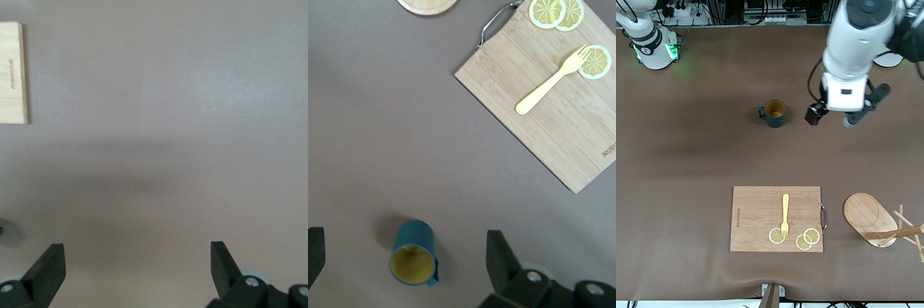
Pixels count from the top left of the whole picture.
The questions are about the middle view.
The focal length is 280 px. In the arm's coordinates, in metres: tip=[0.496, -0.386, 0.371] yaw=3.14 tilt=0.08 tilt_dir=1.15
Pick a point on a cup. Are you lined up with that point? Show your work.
Cup: pixel (415, 253)
Spot straight below the gripper: (424, 140)
Gap right in the image ≈ -0.024 m
Gap up in the image ≈ -0.230 m
Image right, in the arm's axes = (cos(yaw), sin(yaw)) = (cos(3.14), sin(3.14)) = (-1.000, 0.002)
Image up, in the arm's axes = (-sin(yaw), cos(yaw)) = (-0.002, -1.000)
Move = gap right * image right + gap up * image up = -0.024 * (-1.000, 0.002) + (-0.230) * (-0.002, -1.000) = (0.024, 0.230) m
Goal = tip + move = (0.496, -0.386) + (0.024, 0.230) = (0.520, -0.156) m
Distance to move = sqrt(0.024^2 + 0.230^2) = 0.231 m
Lined up (within 0.02 m)? 0.231 >= 0.02, so no
